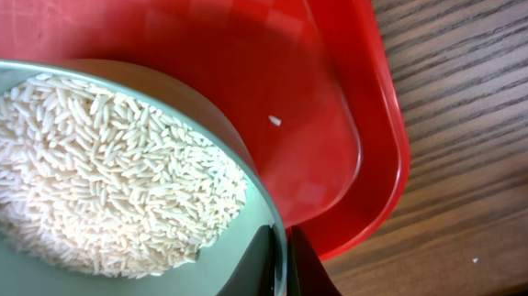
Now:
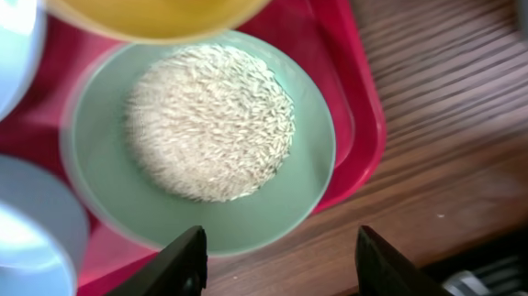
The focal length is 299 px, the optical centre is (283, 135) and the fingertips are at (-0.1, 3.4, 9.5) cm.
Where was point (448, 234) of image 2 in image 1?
[483, 280]
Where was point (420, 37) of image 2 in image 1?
[471, 13]
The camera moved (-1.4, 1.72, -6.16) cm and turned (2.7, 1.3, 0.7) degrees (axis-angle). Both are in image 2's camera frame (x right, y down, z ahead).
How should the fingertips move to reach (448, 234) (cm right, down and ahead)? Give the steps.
Match in image 1: (483, 280)
Lens distortion: small
With the camera's turn undone = (483, 280) rotated by (-2.7, -1.3, -0.7) degrees = (480, 293)
Parallax in y = 293 - 234 = 59 px
Pixels from centre = 293 - 135 = 158 px
Depth = (focal length * move down - pixels from centre * move ahead) / parallax = (299 * 1.72 - 158 * (-6.16)) / 59 = (514.28 - (-973.28)) / 59 = 1487.56 / 59 = 25.2 cm
Right of the camera = (x - centre x) * depth / focal length = (448 - 283) * 25.2 / 299 = 13.9 cm
Down from the camera = (y - centre y) * depth / focal length = (234 - 135) * 25.2 / 299 = 8.3 cm
Offset = (right, down, depth) - fingertips = (13.9, 8.3, 25.2) - (-0.1, 3.4, 9.5) = (14.0, 4.9, 15.7) cm
Between the fingers? no
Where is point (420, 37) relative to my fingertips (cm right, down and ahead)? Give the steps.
Match in image 1: (471, 13)
Lens distortion: small
With the camera's turn undone = (471, 13) rotated by (-2.7, -1.3, -0.7) degrees = (457, 29)
Parallax in x = 457 - 420 = 37 px
Pixels from centre = 457 - 283 = 174 px
Depth = (focal length * move right - pixels from centre * move ahead) / parallax = (299 * (-1.4) - 174 * (-6.16)) / 37 = (-418.6 - (-1071.84)) / 37 = 653.24 / 37 = 17.7 cm
Right of the camera = (x - centre x) * depth / focal length = (420 - 283) * 17.7 / 299 = 8.1 cm
Down from the camera = (y - centre y) * depth / focal length = (37 - 135) * 17.7 / 299 = -5.8 cm
Offset = (right, down, depth) - fingertips = (8.1, -5.8, 17.7) - (-0.1, 3.4, 9.5) = (8.2, -9.2, 8.2) cm
Between the fingers? no
